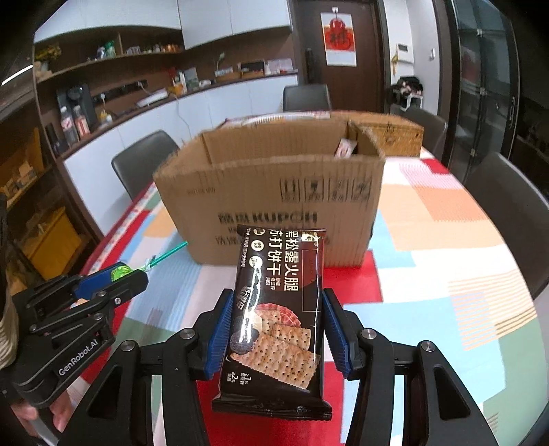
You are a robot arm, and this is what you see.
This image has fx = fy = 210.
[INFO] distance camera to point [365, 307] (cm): 21.2
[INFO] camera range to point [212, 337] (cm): 7.6
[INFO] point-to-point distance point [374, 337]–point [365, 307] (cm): 15.6
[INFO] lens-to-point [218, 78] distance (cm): 157.9
